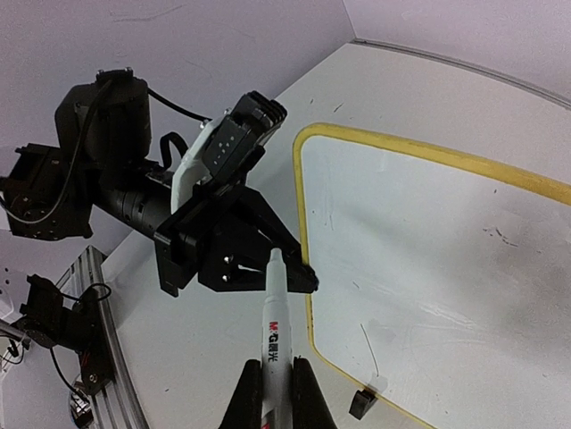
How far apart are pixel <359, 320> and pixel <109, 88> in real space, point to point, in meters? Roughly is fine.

~0.24 meters

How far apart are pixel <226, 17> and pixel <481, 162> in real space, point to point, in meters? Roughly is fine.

~0.54 meters

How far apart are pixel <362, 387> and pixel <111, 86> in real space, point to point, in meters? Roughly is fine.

~0.32 meters

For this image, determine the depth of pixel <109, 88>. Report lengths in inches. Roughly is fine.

~7 inches

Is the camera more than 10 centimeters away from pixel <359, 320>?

Yes

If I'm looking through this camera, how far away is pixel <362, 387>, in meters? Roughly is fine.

~0.24 meters

